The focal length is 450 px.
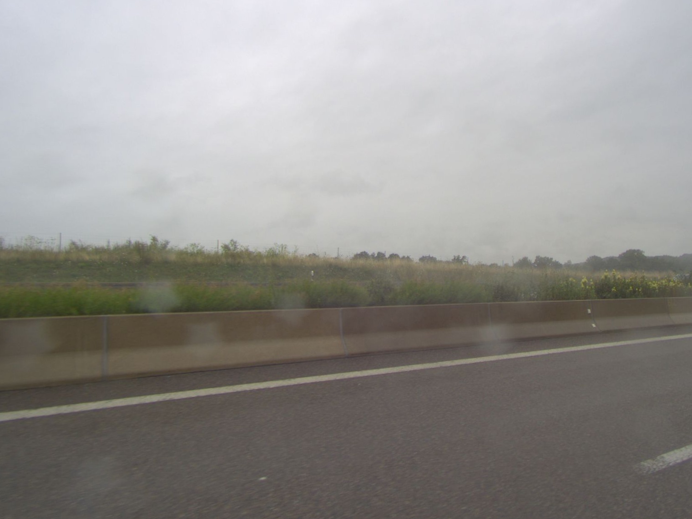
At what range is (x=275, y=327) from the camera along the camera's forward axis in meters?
7.19

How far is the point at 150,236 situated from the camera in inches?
1192

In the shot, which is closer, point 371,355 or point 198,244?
point 371,355

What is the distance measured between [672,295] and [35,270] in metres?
28.2

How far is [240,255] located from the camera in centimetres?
3093

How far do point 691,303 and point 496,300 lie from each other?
8.00 meters

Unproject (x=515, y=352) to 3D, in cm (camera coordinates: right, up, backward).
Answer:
(317, -167, -819)

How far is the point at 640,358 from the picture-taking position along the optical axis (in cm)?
752

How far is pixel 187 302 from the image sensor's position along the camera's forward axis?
22.6ft

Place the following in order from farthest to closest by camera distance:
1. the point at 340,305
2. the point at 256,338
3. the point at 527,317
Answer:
the point at 527,317 > the point at 340,305 > the point at 256,338

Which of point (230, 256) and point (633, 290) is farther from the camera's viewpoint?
point (230, 256)

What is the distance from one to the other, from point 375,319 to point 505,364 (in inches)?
92.1

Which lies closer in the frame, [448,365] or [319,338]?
[448,365]

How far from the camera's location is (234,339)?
689cm

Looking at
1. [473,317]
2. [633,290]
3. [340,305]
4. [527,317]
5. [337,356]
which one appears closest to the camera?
[337,356]

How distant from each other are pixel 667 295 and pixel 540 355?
307 inches

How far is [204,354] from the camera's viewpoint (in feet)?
21.6

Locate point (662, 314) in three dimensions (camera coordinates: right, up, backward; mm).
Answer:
(9161, -1513, -12489)

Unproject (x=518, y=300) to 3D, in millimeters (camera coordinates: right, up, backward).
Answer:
(4080, -930, -10381)

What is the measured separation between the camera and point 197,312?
6.90 metres

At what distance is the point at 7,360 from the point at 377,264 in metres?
29.6

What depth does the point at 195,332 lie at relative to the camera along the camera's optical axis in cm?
664

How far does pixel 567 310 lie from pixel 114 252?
2521cm
